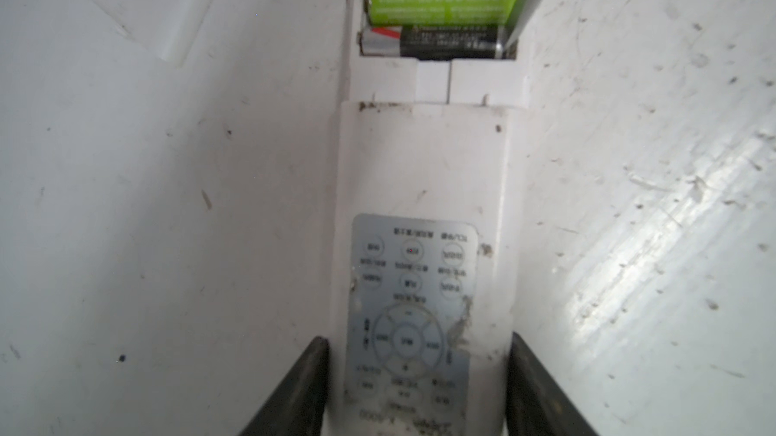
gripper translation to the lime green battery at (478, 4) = right by 0.7 in, up by 3.6 in, forward by 1.2 in
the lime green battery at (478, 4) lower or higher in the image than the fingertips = higher
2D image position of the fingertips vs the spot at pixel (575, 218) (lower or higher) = lower
